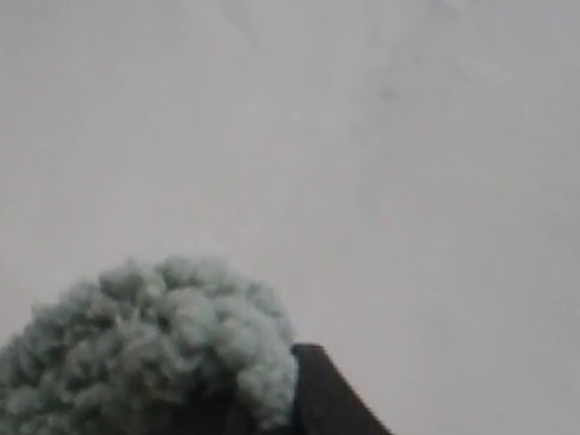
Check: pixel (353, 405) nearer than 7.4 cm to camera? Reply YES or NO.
NO.
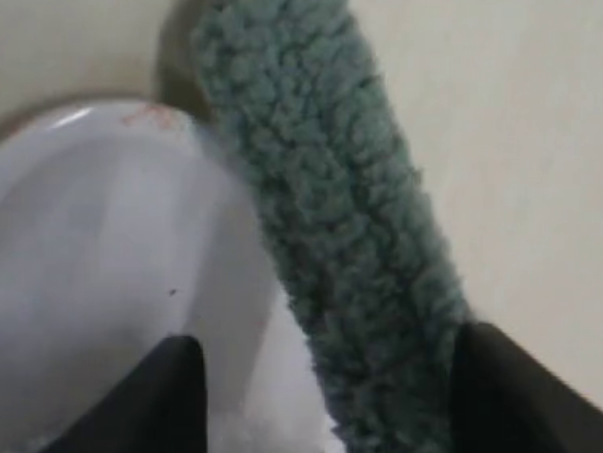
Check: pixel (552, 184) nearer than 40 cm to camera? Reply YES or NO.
YES.
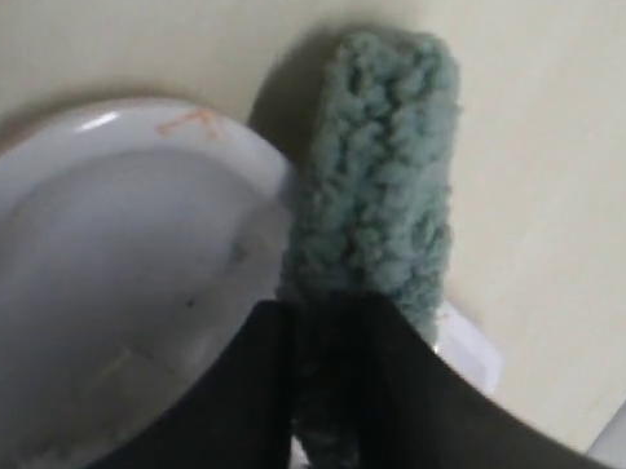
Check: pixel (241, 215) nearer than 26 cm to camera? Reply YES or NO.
YES.
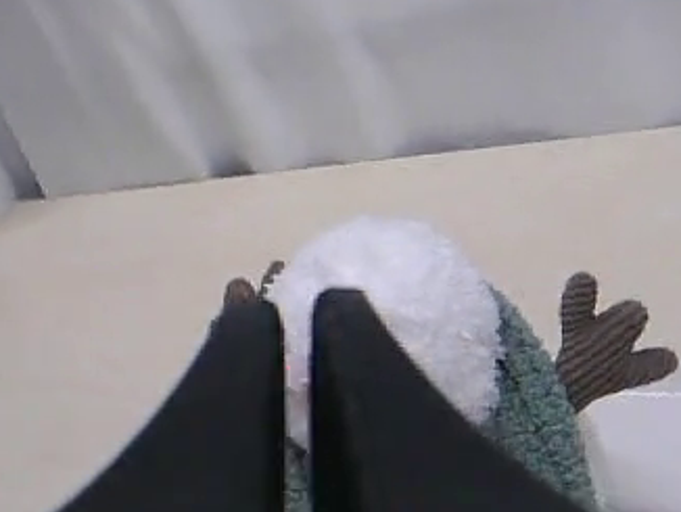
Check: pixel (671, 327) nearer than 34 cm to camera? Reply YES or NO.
NO.
